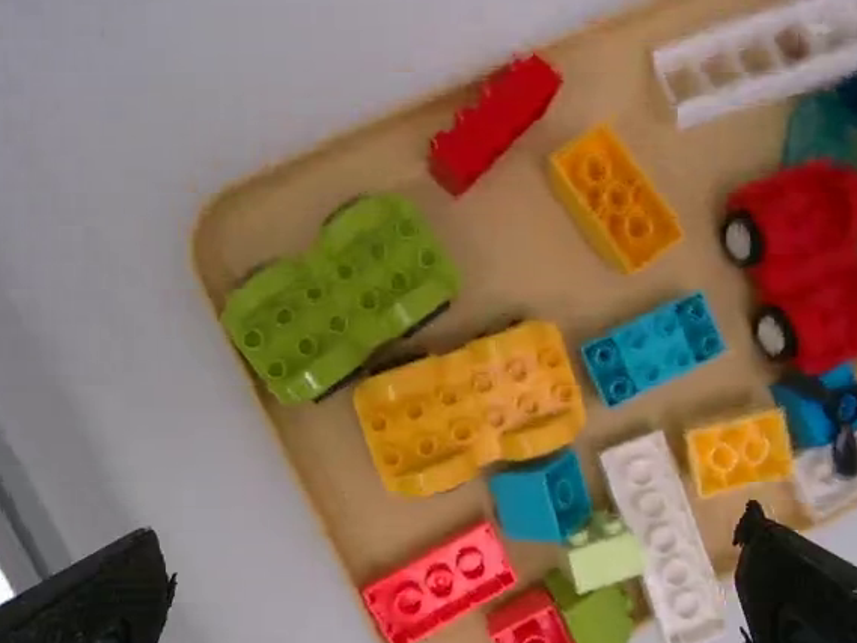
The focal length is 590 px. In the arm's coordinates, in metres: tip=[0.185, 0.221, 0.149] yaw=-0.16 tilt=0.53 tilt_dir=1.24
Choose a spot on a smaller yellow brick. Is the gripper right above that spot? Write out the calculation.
Smaller yellow brick: pixel (738, 452)
Where the gripper would land: (415, 449)
Error right in the image ≈ 0.149 m
Error up in the image ≈ -0.004 m
Image right, in the arm's axes = (cos(yaw), sin(yaw)) = (cos(-0.16), sin(-0.16)) = (0.987, -0.159)
Image up, in the arm's axes = (-sin(yaw), cos(yaw)) = (0.159, 0.987)
Move = error right · image right + error up · image up = 0.149 · (0.987, -0.159) + (-0.004) · (0.159, 0.987) = (0.146, -0.028) m
Target = tip + move = (0.185, 0.221) + (0.146, -0.028) = (0.331, 0.193) m
Length of the move = √(0.146² + (-0.028)²) = 0.149 m
Lined up (within 0.02 m)? 0.149 ≥ 0.02, so no
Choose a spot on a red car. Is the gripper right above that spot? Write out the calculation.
Red car: pixel (814, 264)
Where the gripper would land: (415, 449)
Error right in the image ≈ 0.185 m
Error up in the image ≈ 0.083 m
Image right, in the arm's axes = (cos(yaw), sin(yaw)) = (cos(-0.16), sin(-0.16)) = (0.987, -0.159)
Image up, in the arm's axes = (-sin(yaw), cos(yaw)) = (0.159, 0.987)
Move = error right · image right + error up · image up = 0.185 · (0.987, -0.159) + 0.083 · (0.159, 0.987) = (0.196, 0.053) m
Target = tip + move = (0.185, 0.221) + (0.196, 0.053) = (0.381, 0.274) m
Length of the move = √(0.196² + 0.053²) = 0.203 m
Lined up (within 0.02 m)? 0.203 ≥ 0.02, so no
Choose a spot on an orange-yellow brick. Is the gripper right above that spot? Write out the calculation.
Orange-yellow brick: pixel (616, 201)
Where the gripper would land: (415, 449)
Error right in the image ≈ 0.092 m
Error up in the image ≈ 0.111 m
Image right, in the arm's axes = (cos(yaw), sin(yaw)) = (cos(-0.16), sin(-0.16)) = (0.987, -0.159)
Image up, in the arm's axes = (-sin(yaw), cos(yaw)) = (0.159, 0.987)
Move = error right · image right + error up · image up = 0.092 · (0.987, -0.159) + 0.111 · (0.159, 0.987) = (0.108, 0.095) m
Target = tip + move = (0.185, 0.221) + (0.108, 0.095) = (0.293, 0.316) m
Length of the move = √(0.108² + 0.095²) = 0.144 m
Lined up (within 0.02 m)? 0.144 ≥ 0.02, so no
